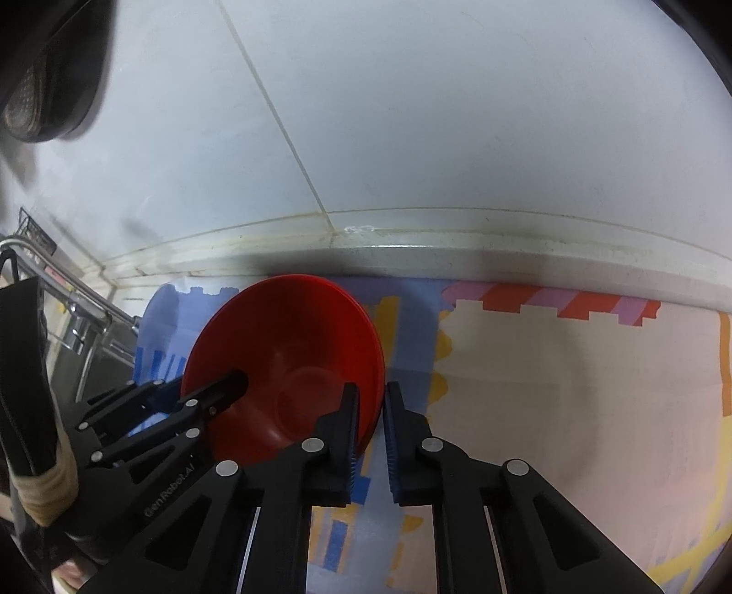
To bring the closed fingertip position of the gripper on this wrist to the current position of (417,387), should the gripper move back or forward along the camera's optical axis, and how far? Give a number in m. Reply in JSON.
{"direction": "forward", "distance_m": 0.033}

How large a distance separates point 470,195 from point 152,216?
0.266 meters

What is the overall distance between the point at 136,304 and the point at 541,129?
47.8 cm

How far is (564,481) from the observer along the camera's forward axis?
0.111 m

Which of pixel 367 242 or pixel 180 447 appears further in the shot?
pixel 367 242

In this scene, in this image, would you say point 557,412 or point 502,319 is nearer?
point 557,412

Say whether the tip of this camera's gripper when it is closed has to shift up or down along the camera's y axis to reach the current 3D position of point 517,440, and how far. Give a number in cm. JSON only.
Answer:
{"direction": "down", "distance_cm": 3.4}

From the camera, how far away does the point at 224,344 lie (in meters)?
0.144

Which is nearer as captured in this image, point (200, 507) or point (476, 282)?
point (200, 507)

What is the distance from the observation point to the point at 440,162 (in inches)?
4.85

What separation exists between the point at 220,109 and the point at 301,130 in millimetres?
50

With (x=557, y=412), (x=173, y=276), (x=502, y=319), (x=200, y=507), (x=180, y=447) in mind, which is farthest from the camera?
(x=173, y=276)

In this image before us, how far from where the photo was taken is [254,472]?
0.063 m

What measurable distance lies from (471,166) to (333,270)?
11.9 centimetres

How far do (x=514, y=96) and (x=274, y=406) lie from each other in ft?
0.669

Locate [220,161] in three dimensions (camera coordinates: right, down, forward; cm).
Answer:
(-9.4, -9.6, 13.9)

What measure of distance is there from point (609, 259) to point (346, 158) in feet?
0.554

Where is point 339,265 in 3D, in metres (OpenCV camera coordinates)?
(-0.022, -0.035, 0.196)

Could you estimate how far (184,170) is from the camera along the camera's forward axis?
5.74 inches

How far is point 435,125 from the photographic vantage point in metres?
0.105

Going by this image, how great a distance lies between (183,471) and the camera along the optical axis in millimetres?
78

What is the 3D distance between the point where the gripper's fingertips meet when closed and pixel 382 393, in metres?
0.030

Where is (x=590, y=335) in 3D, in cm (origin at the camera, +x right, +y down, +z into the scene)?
(14.0, 1.3, 13.9)

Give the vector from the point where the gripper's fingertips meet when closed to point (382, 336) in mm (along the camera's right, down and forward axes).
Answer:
(7, -22, 52)

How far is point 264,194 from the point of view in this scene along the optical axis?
6.46 inches

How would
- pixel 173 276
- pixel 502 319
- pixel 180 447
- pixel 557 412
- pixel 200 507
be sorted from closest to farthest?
pixel 200 507 < pixel 180 447 < pixel 557 412 < pixel 502 319 < pixel 173 276

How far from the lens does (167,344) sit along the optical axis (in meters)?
0.237
